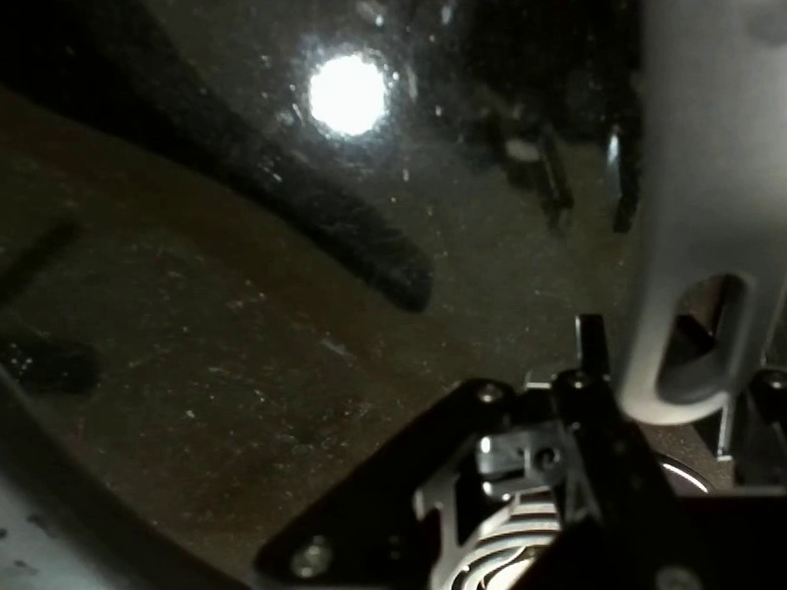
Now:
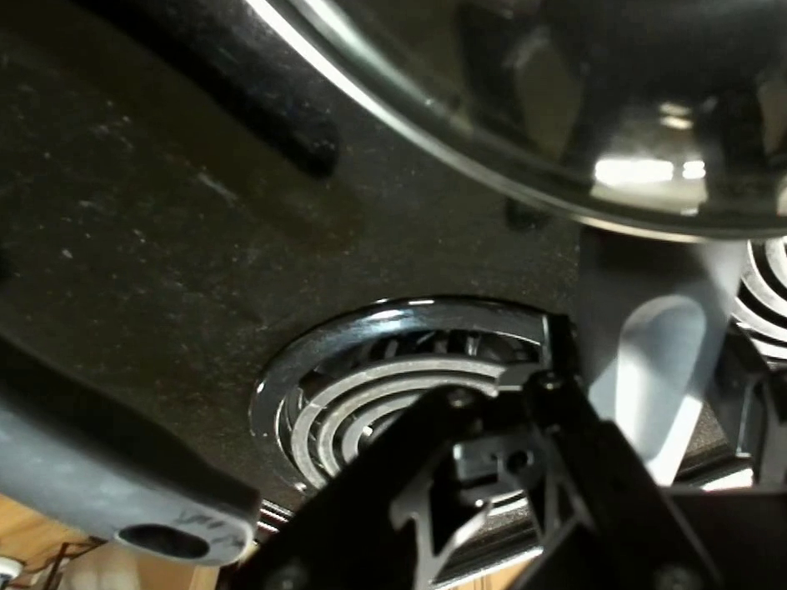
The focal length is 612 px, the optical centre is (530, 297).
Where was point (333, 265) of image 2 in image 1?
hidden
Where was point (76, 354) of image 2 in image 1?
[185, 504]
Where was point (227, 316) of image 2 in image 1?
[333, 464]
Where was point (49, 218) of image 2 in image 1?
[178, 383]
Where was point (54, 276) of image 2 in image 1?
[175, 434]
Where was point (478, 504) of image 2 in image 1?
on the gripper
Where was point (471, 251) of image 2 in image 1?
hidden
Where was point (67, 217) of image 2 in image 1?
[194, 382]
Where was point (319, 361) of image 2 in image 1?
hidden
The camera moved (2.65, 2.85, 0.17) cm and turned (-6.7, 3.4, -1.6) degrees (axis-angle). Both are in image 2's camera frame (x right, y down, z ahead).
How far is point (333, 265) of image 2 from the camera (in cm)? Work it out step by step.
Same point in image 1: hidden, so can't triangulate
Depth by eye ~ 23.4 cm
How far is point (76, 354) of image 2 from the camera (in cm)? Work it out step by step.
Same point in image 1: (185, 504)
Lens distortion: small
Without the rotation = (185, 504) rotated by (6.7, -3.4, 1.6) degrees = (143, 423)
Parallax in y = 423 - 354 = 69 px
Pixels from centre = 423 - 297 = 126 px
Depth = (focal length * move down - pixels from centre * move ahead) / parallax = (612 * 2.85 - 126 * 0.17) / 69 = (1744.2 - 21.42) / 69 = 1722.78 / 69 = 25.0 cm
